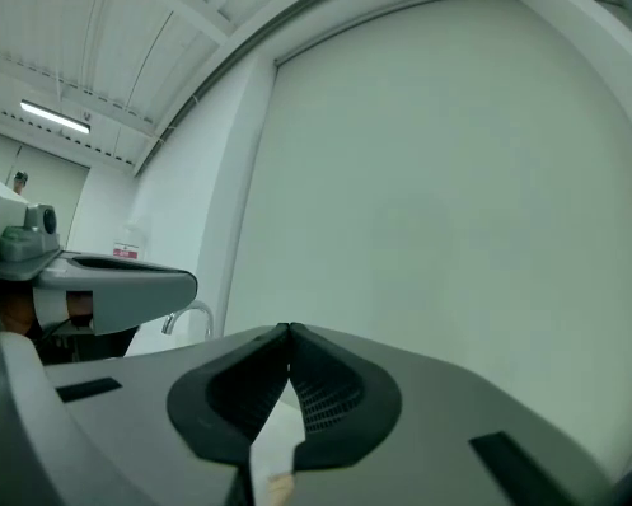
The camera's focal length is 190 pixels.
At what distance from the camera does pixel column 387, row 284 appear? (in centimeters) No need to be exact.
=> 47 centimeters, roughly.
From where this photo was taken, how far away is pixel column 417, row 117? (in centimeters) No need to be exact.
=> That's 48 centimeters.
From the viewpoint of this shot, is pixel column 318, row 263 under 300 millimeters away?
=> nope
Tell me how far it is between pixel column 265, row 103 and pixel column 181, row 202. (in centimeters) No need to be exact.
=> My estimate is 77 centimeters.
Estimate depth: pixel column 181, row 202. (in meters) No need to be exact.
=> Its depth is about 0.89 meters.
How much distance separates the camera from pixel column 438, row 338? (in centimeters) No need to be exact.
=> Pixel column 438, row 338 sits about 40 centimeters away.
